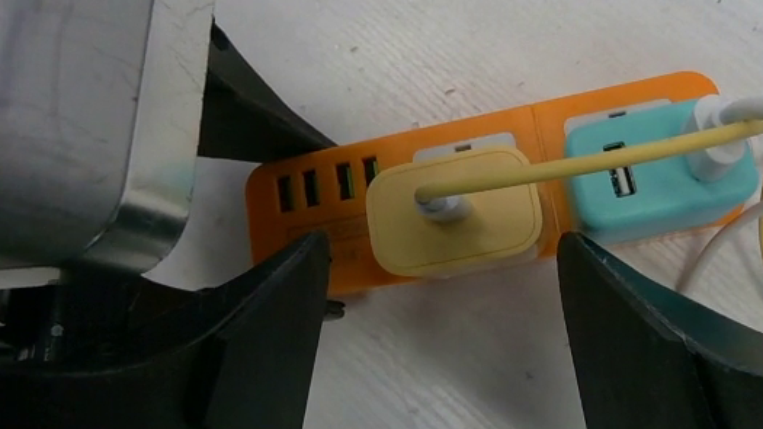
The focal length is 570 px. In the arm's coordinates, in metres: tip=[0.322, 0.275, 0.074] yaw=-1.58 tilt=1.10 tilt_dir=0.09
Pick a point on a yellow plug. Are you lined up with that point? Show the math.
Yellow plug: pixel (414, 245)
Going straight down, the gripper lands at: (442, 246)
Error right in the image ≈ -0.005 m
Error up in the image ≈ 0.000 m
Image right, in the arm's axes = (cos(yaw), sin(yaw)) = (cos(-1.58), sin(-1.58)) = (-0.009, -1.000)
Image up, in the arm's axes = (-sin(yaw), cos(yaw)) = (1.000, -0.009)
Move = error right × image right + error up × image up = -0.005 × (-0.009, -1.000) + 0.000 × (1.000, -0.009) = (0.000, 0.005) m
Target = tip + move = (0.322, 0.275) + (0.000, 0.005) = (0.322, 0.280) m
Length of the move = √(0.000² + 0.005²) = 0.005 m
Lined up (within 0.02 m)? 0.005 < 0.02, so yes
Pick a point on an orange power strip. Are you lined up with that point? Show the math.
Orange power strip: pixel (305, 194)
Going straight down, the gripper lands at: (442, 246)
Error right in the image ≈ -0.054 m
Error up in the image ≈ 0.022 m
Image right, in the arm's axes = (cos(yaw), sin(yaw)) = (cos(-1.58), sin(-1.58)) = (-0.009, -1.000)
Image up, in the arm's axes = (-sin(yaw), cos(yaw)) = (1.000, -0.009)
Move = error right × image right + error up × image up = -0.054 × (-0.009, -1.000) + 0.022 × (1.000, -0.009) = (0.022, 0.054) m
Target = tip + move = (0.322, 0.275) + (0.022, 0.054) = (0.344, 0.329) m
Length of the move = √(0.022² + 0.054²) = 0.058 m
Lined up (within 0.02 m)? 0.058 ≥ 0.02, so no
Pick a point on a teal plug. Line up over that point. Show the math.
Teal plug: pixel (650, 198)
Going straight down, the gripper lands at: (442, 246)
Error right in the image ≈ 0.050 m
Error up in the image ≈ 0.008 m
Image right, in the arm's axes = (cos(yaw), sin(yaw)) = (cos(-1.58), sin(-1.58)) = (-0.009, -1.000)
Image up, in the arm's axes = (-sin(yaw), cos(yaw)) = (1.000, -0.009)
Move = error right × image right + error up × image up = 0.050 × (-0.009, -1.000) + 0.008 × (1.000, -0.009) = (0.008, -0.050) m
Target = tip + move = (0.322, 0.275) + (0.008, -0.050) = (0.330, 0.225) m
Length of the move = √(0.008² + (-0.050)²) = 0.051 m
Lined up before the move (within 0.02 m)? 0.051 ≥ 0.02, so no
